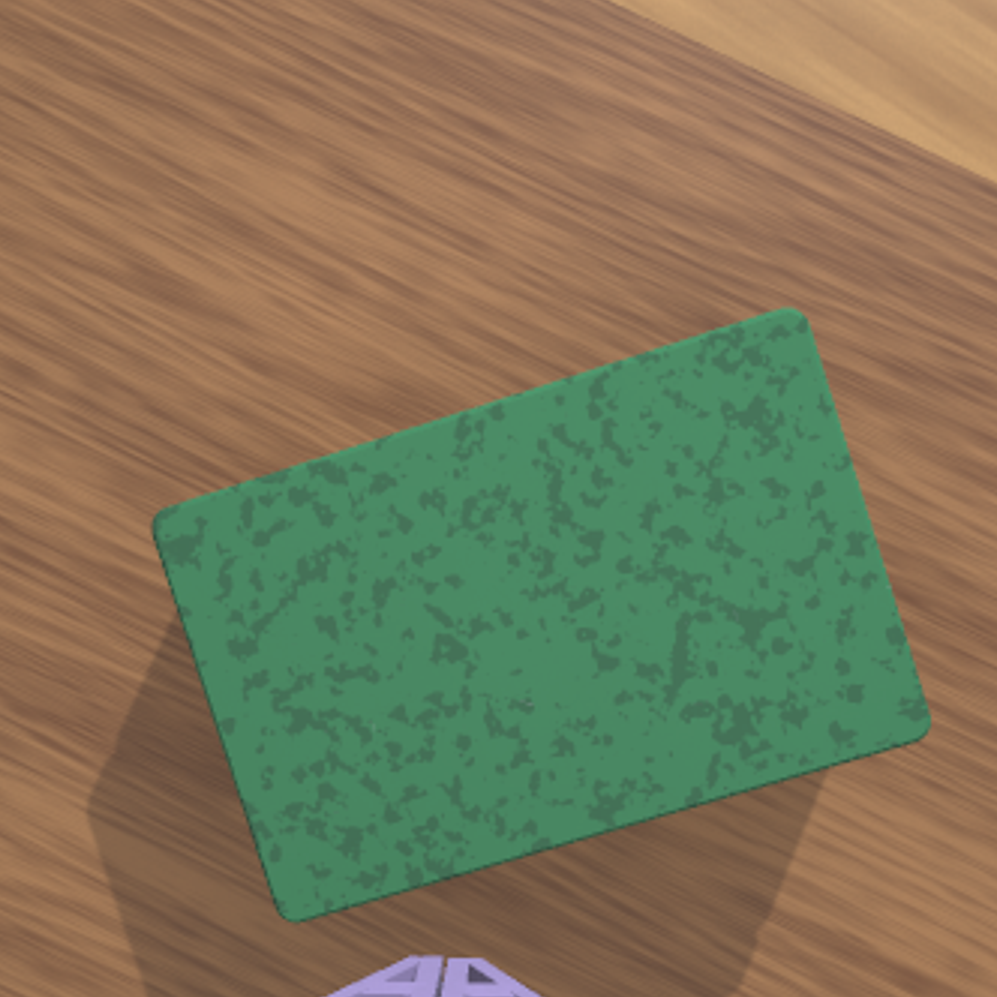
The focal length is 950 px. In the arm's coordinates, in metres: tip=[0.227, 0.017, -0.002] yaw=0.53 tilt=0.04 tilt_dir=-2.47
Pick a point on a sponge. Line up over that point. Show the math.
Sponge: at (545, 620)
Going straight down, the gripper lands at: (485, 809)
Offset right in the image ≈ 0.012 m
Offset up in the image ≈ 0.045 m
Image right, in the arm's axes = (cos(yaw), sin(yaw)) = (cos(0.53), sin(0.53)) = (0.863, 0.506)
Image up, in the arm's axes = (-sin(yaw), cos(yaw)) = (-0.506, 0.863)
Move = offset right * image right + offset up * image up = 0.012 * (0.863, 0.506) + 0.045 * (-0.506, 0.863) = (-0.012, 0.045) m
New position = tip + move = (0.227, 0.017) + (-0.012, 0.045) = (0.215, 0.062) m
Distance to move = sqrt((-0.012)^2 + 0.045^2) = 0.047 m
Lined up before the move (within 0.02 m)? 0.047 >= 0.02, so no
